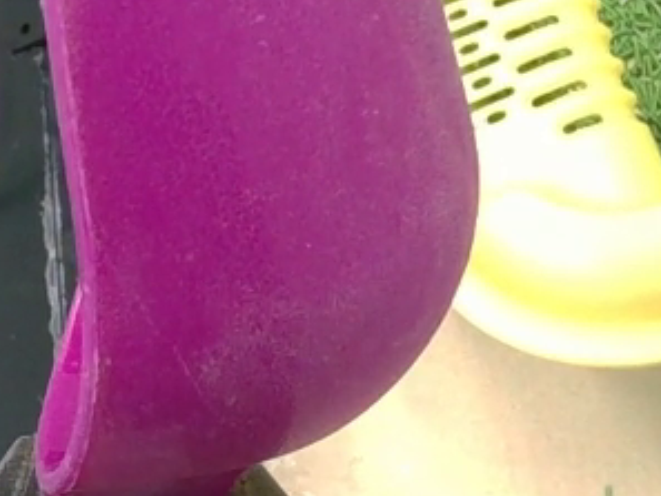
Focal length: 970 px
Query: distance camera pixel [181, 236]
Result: Approx. 79 millimeters.
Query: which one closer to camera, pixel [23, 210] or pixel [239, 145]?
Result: Pixel [239, 145].
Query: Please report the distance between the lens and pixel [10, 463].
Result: Approx. 122 millimeters.
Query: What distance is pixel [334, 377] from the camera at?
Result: Approx. 90 millimeters.
